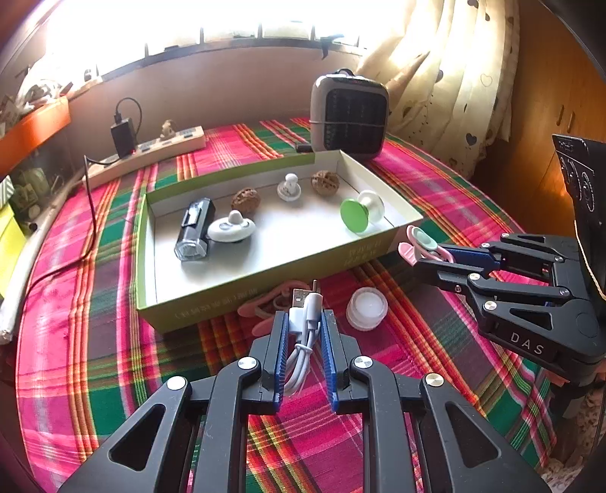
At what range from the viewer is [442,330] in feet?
0.520

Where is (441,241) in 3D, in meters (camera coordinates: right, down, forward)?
(0.156, -0.019, 0.230)

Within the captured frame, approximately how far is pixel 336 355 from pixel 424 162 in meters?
0.438

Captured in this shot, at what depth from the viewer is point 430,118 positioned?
599mm

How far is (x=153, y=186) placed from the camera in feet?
0.895

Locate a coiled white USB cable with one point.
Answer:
(303, 334)

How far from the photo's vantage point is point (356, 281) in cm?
18.7

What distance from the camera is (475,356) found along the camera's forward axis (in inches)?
5.56

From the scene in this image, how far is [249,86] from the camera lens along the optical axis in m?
0.449

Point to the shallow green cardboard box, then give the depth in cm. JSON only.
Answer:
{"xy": [212, 300], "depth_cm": 13.9}

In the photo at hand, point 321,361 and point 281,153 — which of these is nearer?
point 321,361

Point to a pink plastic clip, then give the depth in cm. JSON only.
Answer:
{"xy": [261, 303], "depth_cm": 15.2}

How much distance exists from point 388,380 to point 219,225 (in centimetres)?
16.9

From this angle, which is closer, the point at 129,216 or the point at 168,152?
the point at 129,216

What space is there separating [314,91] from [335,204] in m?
0.172

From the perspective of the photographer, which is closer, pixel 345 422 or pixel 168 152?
pixel 345 422

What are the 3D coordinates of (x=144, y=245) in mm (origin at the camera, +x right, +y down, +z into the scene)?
(-134, -11, 165)

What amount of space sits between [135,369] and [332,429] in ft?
0.460

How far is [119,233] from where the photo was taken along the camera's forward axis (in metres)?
0.208

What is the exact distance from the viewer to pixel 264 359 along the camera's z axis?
0.264 ft
